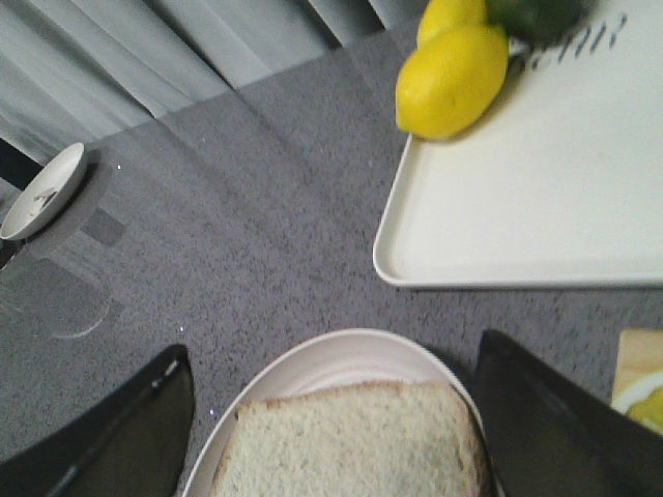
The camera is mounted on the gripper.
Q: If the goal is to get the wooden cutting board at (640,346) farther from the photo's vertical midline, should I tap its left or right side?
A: left
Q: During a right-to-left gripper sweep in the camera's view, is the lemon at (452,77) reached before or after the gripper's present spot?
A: before
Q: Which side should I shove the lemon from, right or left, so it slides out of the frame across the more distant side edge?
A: right
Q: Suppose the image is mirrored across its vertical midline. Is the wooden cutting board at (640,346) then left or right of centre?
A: left
